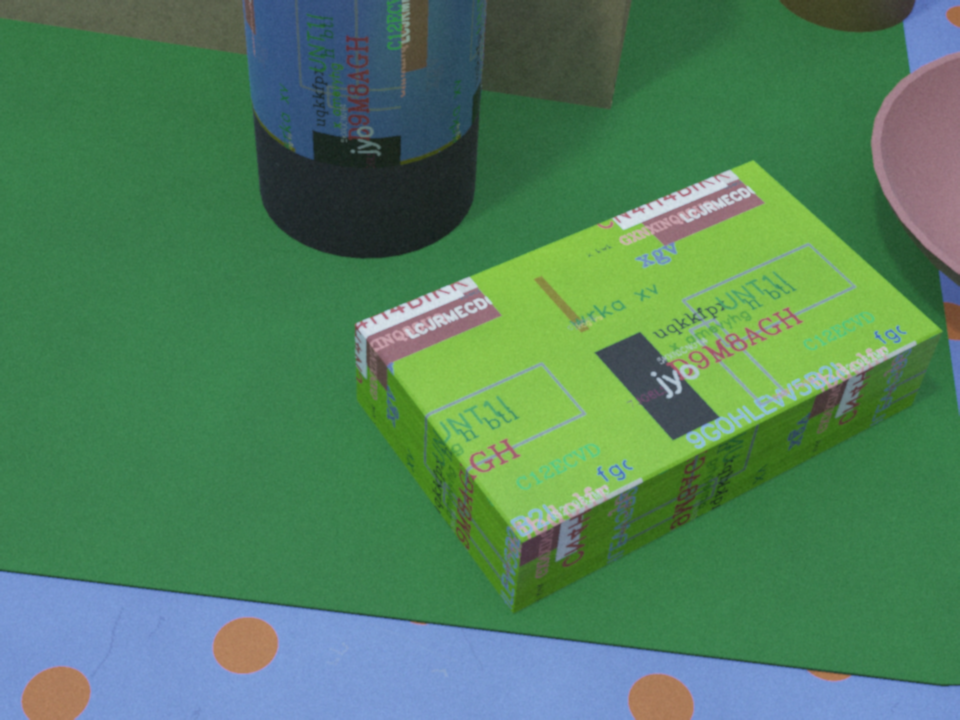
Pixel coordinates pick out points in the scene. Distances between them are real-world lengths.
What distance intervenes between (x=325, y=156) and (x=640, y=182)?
0.124 meters

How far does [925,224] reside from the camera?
0.497 meters

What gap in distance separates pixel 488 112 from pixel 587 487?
0.673ft

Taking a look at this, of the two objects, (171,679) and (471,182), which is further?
(471,182)

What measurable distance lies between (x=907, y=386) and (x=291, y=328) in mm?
193

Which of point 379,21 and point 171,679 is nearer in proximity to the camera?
point 171,679

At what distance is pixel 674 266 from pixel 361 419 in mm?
106

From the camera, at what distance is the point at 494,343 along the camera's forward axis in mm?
417

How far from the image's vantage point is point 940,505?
431mm

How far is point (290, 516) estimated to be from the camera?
41.7 cm

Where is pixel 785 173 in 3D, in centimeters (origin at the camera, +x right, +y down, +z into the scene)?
(11.1, -6.8, 52.9)

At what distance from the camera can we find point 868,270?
44.5cm

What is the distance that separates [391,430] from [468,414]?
0.038m

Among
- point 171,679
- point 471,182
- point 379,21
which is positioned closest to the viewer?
point 171,679

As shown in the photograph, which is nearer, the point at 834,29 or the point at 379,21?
the point at 379,21

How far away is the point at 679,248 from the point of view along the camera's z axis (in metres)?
0.447

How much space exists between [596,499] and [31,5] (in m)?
0.323

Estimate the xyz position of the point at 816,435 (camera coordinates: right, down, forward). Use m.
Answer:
(0.100, 0.022, 0.430)

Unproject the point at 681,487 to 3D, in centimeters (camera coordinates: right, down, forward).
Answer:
(5.6, 3.5, 40.3)

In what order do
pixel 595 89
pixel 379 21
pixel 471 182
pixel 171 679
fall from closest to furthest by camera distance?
1. pixel 171 679
2. pixel 379 21
3. pixel 471 182
4. pixel 595 89

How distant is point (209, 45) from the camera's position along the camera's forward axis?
0.561m

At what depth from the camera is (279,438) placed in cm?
43.6

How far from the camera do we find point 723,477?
16.30 inches
